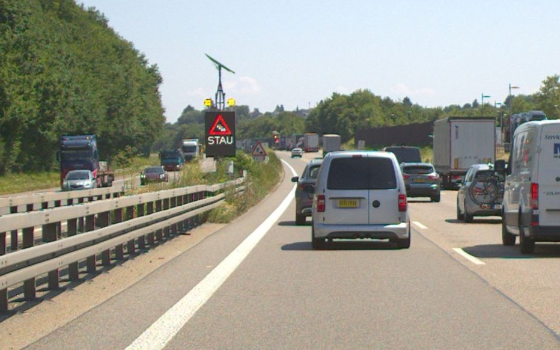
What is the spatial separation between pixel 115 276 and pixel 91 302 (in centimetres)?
544

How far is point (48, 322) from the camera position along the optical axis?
19.9 m

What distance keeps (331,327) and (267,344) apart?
1814mm

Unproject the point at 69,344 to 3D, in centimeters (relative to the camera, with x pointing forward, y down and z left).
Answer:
(1756, 143, 179)

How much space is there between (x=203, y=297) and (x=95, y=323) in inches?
159

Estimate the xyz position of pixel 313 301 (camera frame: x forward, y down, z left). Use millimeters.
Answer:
(22895, 1396, -372)

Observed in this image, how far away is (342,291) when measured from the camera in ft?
81.6

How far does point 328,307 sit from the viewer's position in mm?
21797

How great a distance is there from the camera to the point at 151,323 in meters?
19.7

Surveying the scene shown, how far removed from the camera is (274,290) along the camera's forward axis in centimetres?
2495

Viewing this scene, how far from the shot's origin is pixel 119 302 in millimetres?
22857

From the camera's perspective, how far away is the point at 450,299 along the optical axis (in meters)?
23.4

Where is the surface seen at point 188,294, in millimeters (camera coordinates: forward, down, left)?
(23980, 1382, 1066)

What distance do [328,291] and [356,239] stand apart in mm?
11071

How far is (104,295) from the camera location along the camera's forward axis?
24.1m

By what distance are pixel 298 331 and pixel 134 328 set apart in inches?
59.5

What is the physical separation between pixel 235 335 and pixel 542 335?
109 inches

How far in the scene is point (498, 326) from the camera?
19.1 meters
